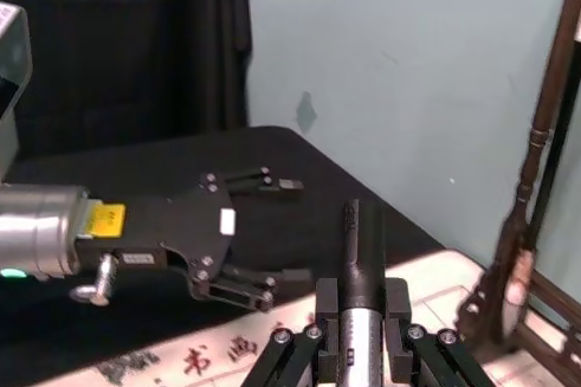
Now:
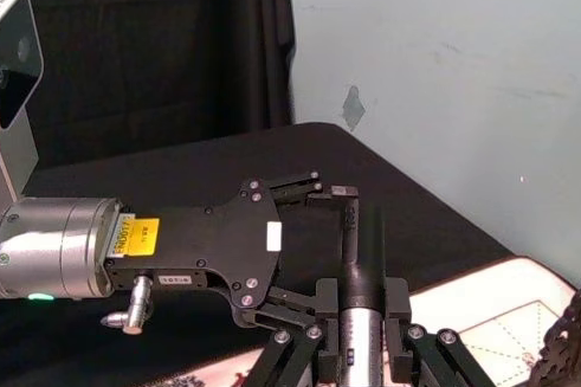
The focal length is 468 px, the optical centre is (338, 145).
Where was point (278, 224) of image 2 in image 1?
[232, 211]
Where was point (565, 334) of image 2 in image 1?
[475, 308]
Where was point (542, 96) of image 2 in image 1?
[468, 107]
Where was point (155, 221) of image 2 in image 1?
[121, 207]
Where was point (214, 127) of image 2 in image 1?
[170, 127]
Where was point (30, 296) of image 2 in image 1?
[3, 272]
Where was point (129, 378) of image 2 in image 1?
[89, 354]
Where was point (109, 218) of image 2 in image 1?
[78, 203]
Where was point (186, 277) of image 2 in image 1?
[148, 256]
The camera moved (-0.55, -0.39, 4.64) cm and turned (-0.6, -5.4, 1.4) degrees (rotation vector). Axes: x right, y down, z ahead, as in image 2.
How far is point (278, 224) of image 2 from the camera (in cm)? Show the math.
In image 1: (232, 211)
Lens distortion: small
Without the rotation = (232, 211) rotated by (0.6, 5.4, -1.4) degrees = (279, 207)
Shift in y = 207 - 224 = -17 px
Pixels from centre = 207 - 145 = 62 px
Depth = (focal length · move down - pixels from centre · move ahead) / shift = (468 · (-0.39) - 62 · 4.64) / (-17) = (-182.52 - 287.68) / (-17) = -470.2 / (-17) = 27.7 cm
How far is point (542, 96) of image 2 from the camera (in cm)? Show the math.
In image 1: (468, 107)
Lens distortion: small
Without the rotation = (468, 107) rotated by (0.6, 5.4, -1.4) degrees = (516, 97)
Shift in x = 516 - 542 = -26 px
Pixels from centre = 516 - 338 = 178 px
Depth = (focal length · move right - pixels from centre · move ahead) / shift = (468 · (-0.55) - 178 · 4.64) / (-26) = (-257.4 - 825.92) / (-26) = -1083.32 / (-26) = 41.7 cm
